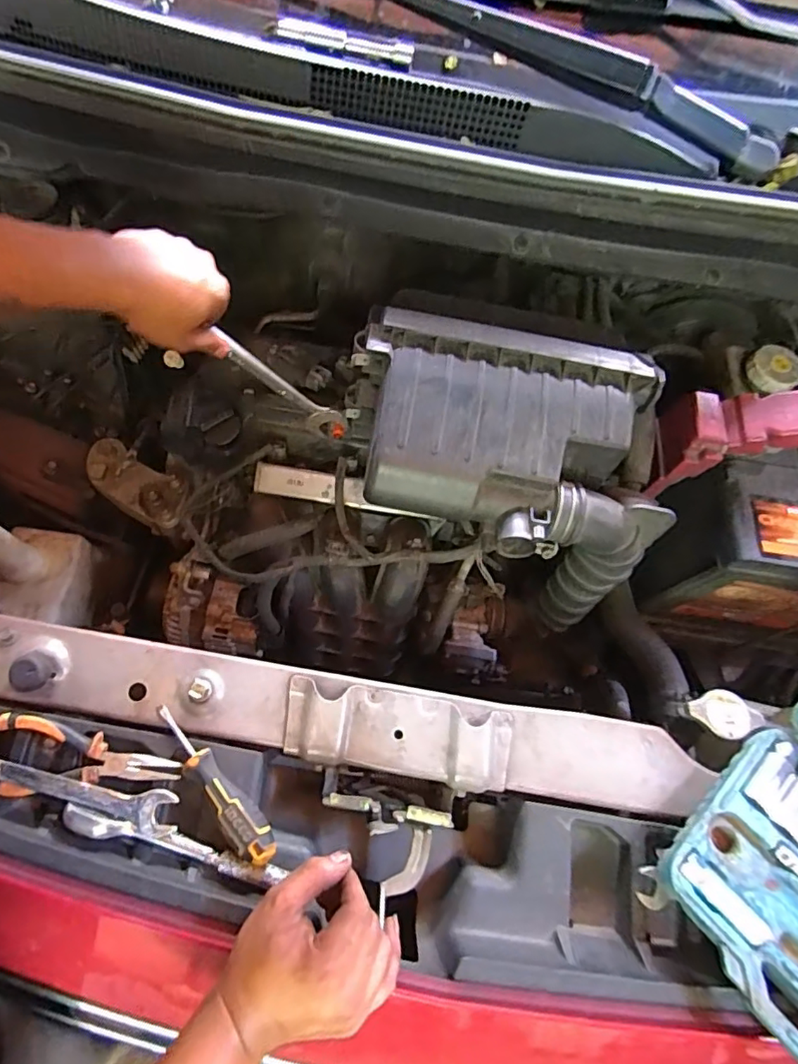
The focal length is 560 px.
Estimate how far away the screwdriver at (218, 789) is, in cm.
45.6
